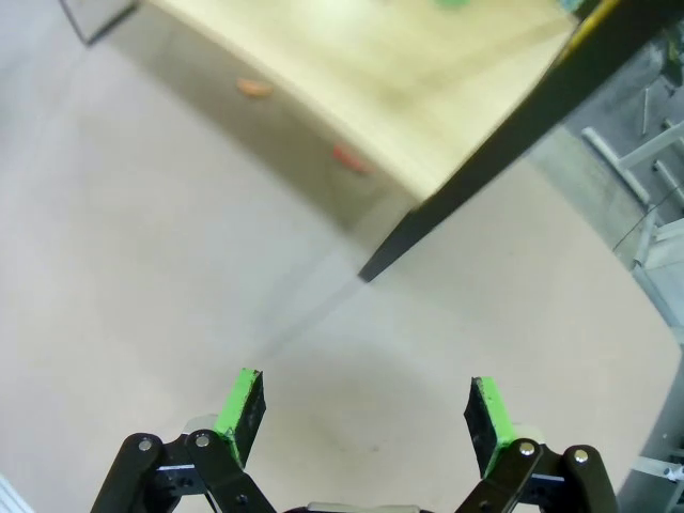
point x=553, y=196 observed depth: 0.30 meters.
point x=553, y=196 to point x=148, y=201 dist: 0.35 meters.
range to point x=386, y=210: 0.30 meters.
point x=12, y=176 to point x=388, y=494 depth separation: 0.06 meters.
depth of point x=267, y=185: 0.31 meters.
